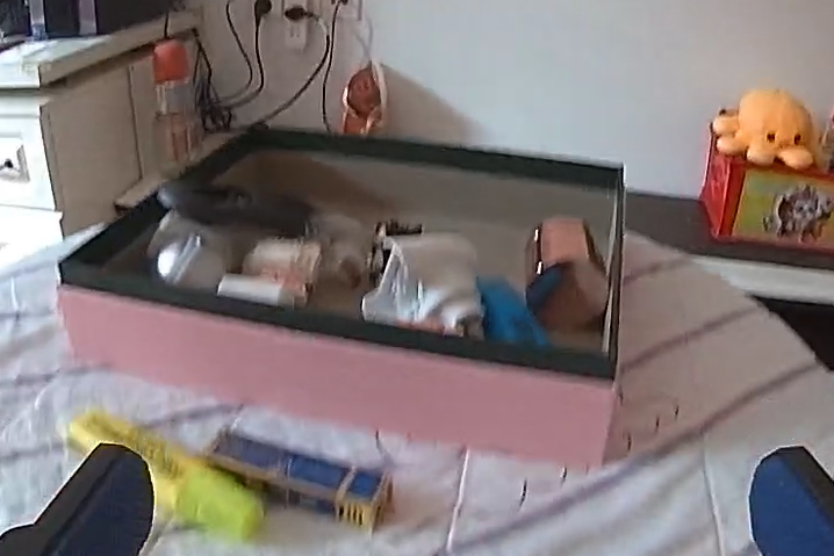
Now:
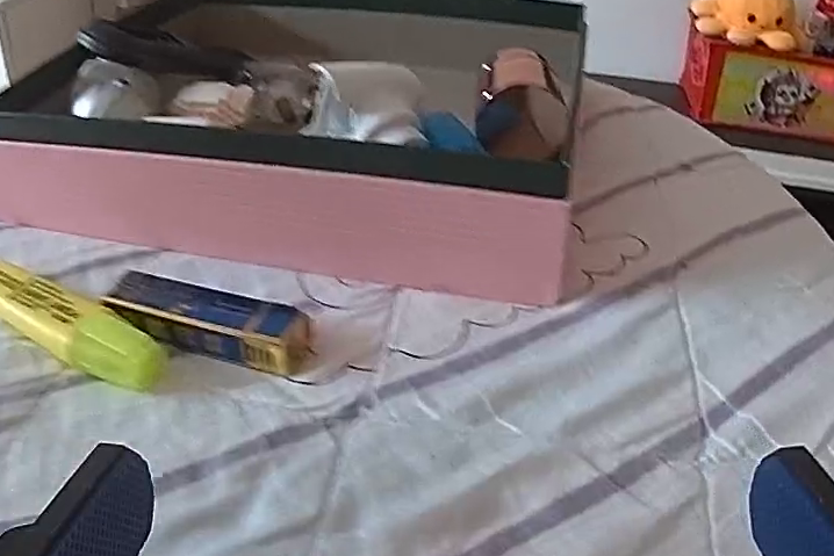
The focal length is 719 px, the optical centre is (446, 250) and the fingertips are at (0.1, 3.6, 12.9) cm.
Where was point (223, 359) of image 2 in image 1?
[315, 513]
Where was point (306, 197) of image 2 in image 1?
[379, 369]
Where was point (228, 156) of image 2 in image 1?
[307, 328]
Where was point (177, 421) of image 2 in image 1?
out of view
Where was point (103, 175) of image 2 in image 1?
[188, 334]
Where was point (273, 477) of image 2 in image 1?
out of view
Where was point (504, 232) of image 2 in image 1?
[557, 407]
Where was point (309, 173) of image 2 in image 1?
[382, 349]
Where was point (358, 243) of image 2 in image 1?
[427, 408]
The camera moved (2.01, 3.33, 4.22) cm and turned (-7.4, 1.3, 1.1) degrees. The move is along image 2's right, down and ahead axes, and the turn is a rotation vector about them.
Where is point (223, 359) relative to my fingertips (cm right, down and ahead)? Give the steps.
Match in image 1: (315, 513)
Lens distortion: large, but it mostly cancels out here
Corrected for the turn = (315, 513) rotated by (7.4, -1.3, -1.1) degrees = (307, 415)
Parallax in x = 307 - 223 = 84 px
Pixels from centre = 307 - 446 = -139 px
Depth = (focal length × move right - pixels from centre × move ahead) / parallax = (719 × 2.01 - (-139) × 4.22) / 84 = (1445.19 - (-586.58)) / 84 = 2031.77 / 84 = 24.2 cm
Right of the camera ≈ -7.9 cm
Down from the camera ≈ 3.8 cm
Offset = (right, down, depth) - fingertips = (-7.9, 3.8, 24.2) - (0.1, 3.6, 12.9) = (-8.0, 0.2, 11.3) cm
Between the fingers? no
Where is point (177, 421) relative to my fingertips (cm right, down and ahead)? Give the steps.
Match in image 1: out of view, so can't triangulate
Depth ≈ 21.3 cm
Right of the camera ≈ -8.6 cm
Down from the camera ≈ 5.5 cm
Offset = (right, down, depth) - fingertips = (-8.6, 5.5, 21.3) - (0.1, 3.6, 12.9) = (-8.7, 1.9, 8.4) cm
Between the fingers? no
